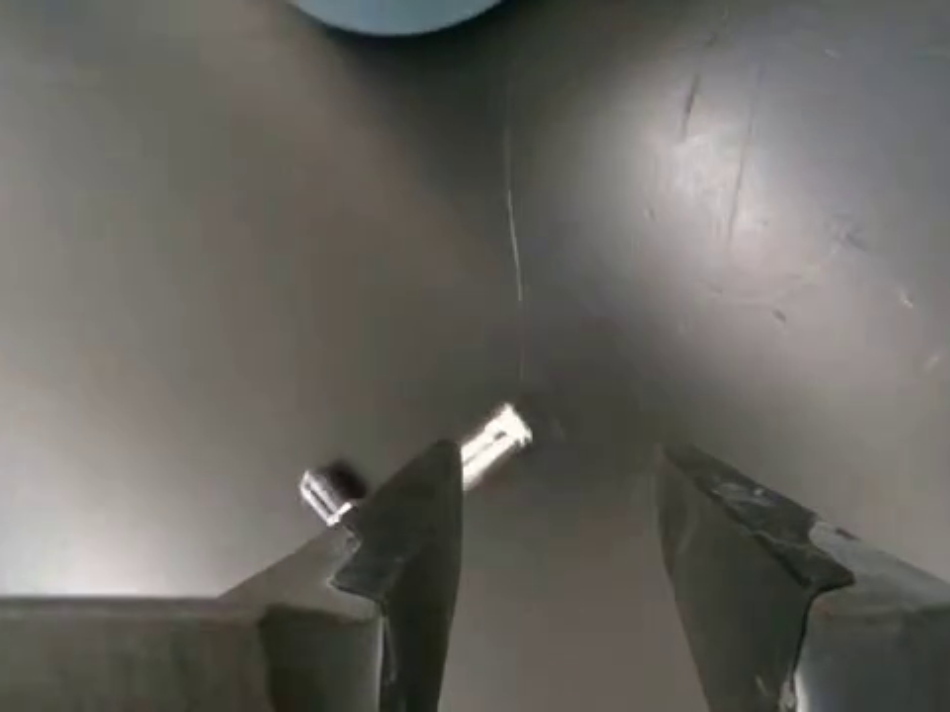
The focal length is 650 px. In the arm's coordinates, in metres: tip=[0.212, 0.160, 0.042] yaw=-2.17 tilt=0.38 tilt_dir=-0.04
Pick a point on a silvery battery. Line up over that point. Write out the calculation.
Silvery battery: pixel (489, 444)
Going straight down, the gripper lands at: (578, 429)
Error right in the picture ~ -0.022 m
Error up in the picture ~ -0.004 m
Picture right, in the arm's axes = (cos(yaw), sin(yaw)) = (cos(-2.17), sin(-2.17)) = (-0.564, -0.826)
Picture up, in the arm's axes = (-sin(yaw), cos(yaw)) = (0.826, -0.564)
Move = error right * picture right + error up * picture up = -0.022 * (-0.564, -0.826) + (-0.004) * (0.826, -0.564) = (0.009, 0.020) m
New position = tip + move = (0.212, 0.160) + (0.009, 0.020) = (0.221, 0.180) m
Length of the move = sqrt(0.009**2 + 0.020**2) = 0.022 m
Lined up already (within 0.02 m)? 0.022 >= 0.02, so no
